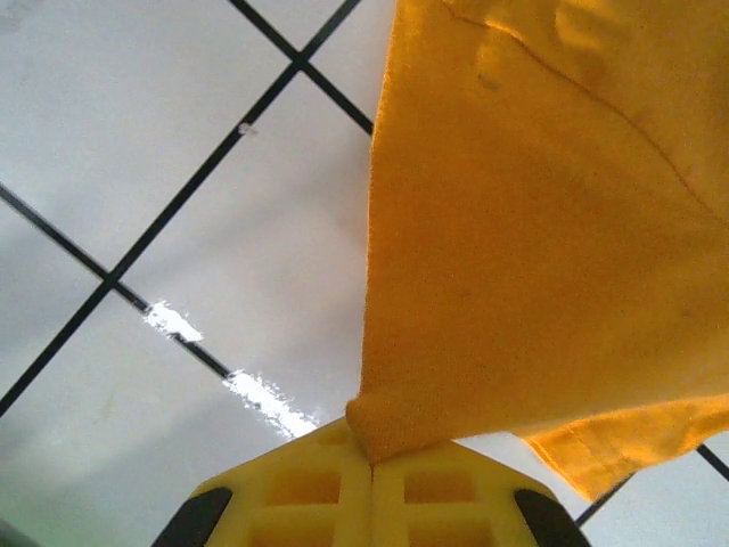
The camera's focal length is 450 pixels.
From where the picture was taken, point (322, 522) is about 5.8cm away.
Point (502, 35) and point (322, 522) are 15.0cm apart.
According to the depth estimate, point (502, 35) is 14.6cm from the camera.
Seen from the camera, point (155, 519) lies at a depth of 17.2cm.
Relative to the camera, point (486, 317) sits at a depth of 13.7cm.
